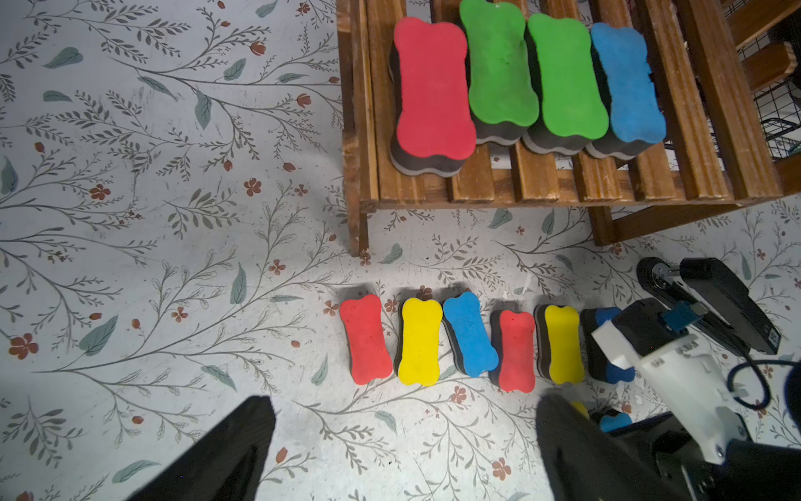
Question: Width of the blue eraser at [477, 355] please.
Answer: 3.5 cm

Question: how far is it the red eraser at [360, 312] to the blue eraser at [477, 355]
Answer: 11.6 cm

